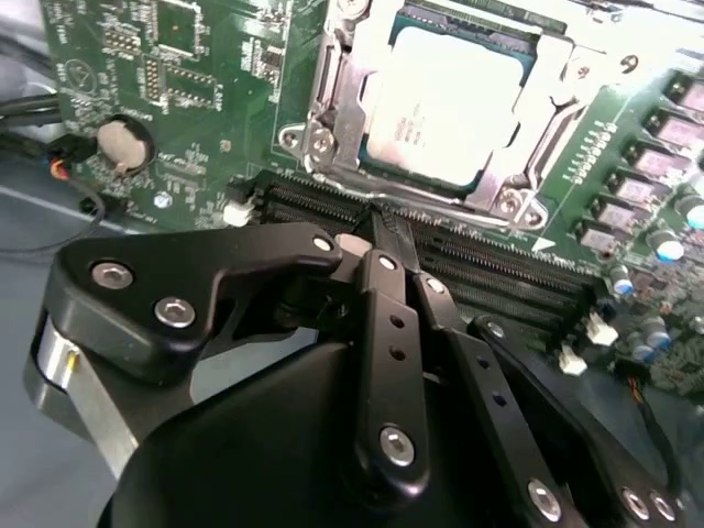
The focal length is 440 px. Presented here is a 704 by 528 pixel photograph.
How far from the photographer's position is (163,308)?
73mm

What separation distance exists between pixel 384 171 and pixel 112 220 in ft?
0.43

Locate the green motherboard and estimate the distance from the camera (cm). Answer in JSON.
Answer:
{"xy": [176, 66], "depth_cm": 15.5}

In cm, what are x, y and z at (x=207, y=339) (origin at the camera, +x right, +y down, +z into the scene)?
(-2.4, 1.3, 7.4)

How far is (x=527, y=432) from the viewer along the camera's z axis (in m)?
0.08

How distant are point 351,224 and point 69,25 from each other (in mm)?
124

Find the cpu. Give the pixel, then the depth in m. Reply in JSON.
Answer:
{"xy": [443, 101], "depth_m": 0.136}

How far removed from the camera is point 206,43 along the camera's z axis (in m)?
0.15

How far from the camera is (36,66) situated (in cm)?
18.3

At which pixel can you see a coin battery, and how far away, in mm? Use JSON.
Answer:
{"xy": [121, 143], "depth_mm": 173}

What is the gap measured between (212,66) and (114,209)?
3.54 inches

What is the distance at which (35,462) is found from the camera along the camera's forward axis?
0.12 meters

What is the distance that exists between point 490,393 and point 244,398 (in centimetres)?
4.7

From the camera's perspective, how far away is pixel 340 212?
0.561ft

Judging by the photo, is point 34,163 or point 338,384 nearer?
point 338,384

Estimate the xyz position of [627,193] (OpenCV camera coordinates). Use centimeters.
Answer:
(9.1, -2.2, 14.2)

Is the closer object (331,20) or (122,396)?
(122,396)

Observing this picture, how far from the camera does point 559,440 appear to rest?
97 millimetres

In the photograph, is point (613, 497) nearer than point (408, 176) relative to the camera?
Yes

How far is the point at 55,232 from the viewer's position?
18.9cm
